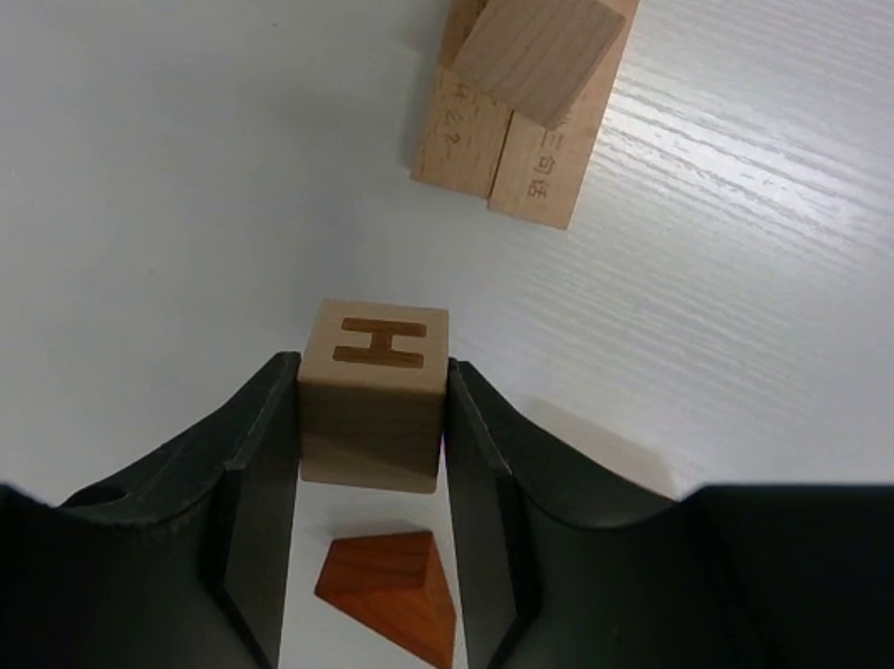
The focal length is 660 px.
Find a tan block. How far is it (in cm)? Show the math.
Position in the image: (541, 37)
Edges: (484, 11), (590, 75)
Apparent span = √((590 − 484)² + (75 − 11)²) = 124 px
Physical span ≈ 2.9 cm
Depth = focal length × physical span / apparent span = 660 × 2.9 / 124 = 15.4 cm
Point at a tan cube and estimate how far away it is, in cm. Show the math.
Position in the image: (374, 360)
Edges: (362, 485), (379, 305)
Apparent span = √((379 − 362)² + (485 − 305)²) = 181 px
Physical span ≈ 3.8 cm
Depth = focal length × physical span / apparent span = 660 × 3.8 / 181 = 13.9 cm
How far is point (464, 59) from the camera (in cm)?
15.8
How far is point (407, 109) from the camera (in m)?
0.205
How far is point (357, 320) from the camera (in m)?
0.141
